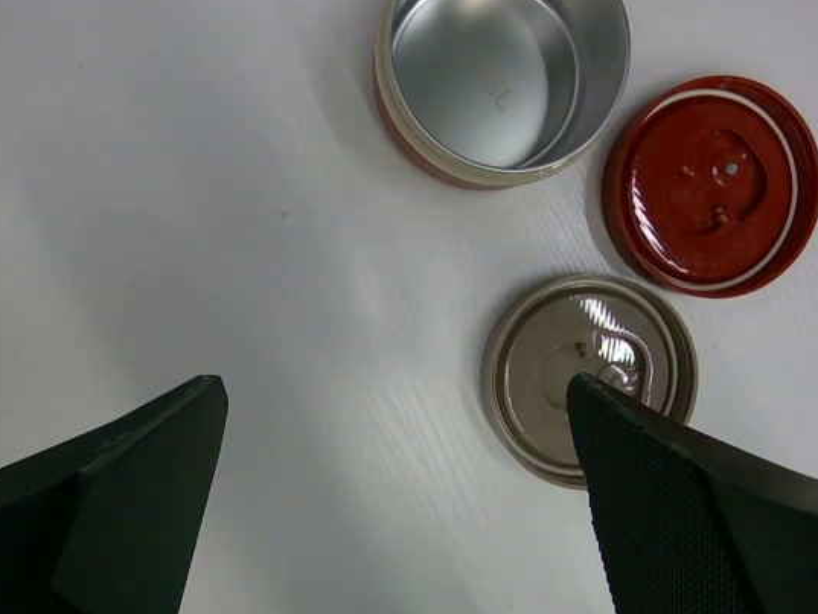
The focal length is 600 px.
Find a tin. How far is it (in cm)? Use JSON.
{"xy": [608, 328], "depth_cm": 32.0}
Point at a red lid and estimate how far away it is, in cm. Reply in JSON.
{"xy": [712, 182], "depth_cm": 32.3}
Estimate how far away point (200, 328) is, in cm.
30.2
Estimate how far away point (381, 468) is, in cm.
31.7
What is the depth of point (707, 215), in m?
0.325
